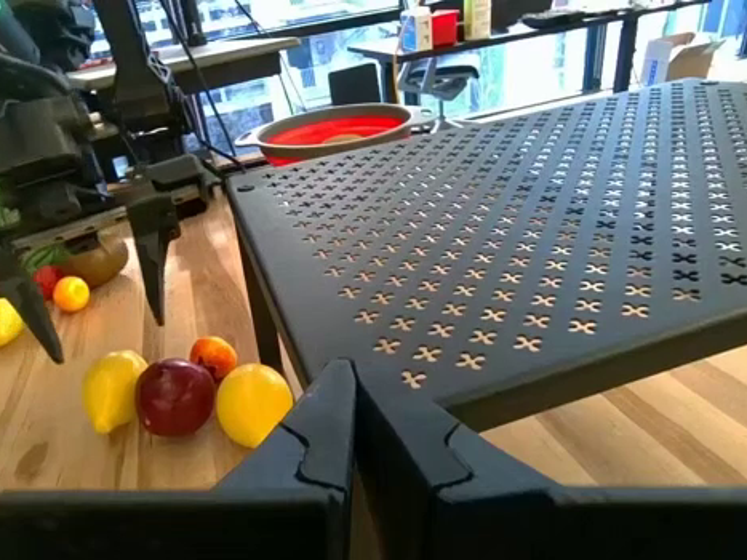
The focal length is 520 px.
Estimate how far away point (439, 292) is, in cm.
16.3
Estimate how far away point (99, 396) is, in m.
0.318
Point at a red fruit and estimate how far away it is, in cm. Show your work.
Location: (176, 383)
Edges: (136, 397), (213, 397)
Apparent span = 213 - 136 = 77 px
Actual span ≈ 4.5 cm
Distance from the camera = focal length * actual span / apparent span = 520 * 4.5 / 77 = 30.4 cm
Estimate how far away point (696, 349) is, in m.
0.136
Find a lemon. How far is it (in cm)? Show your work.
Location: (109, 384)
Edges: (101, 433), (120, 352)
Apparent span = sqrt((120 - 101)^2 + (433 - 352)^2) = 83 px
Actual span ≈ 5.2 cm
Distance from the camera = focal length * actual span / apparent span = 520 * 5.2 / 83 = 32.6 cm
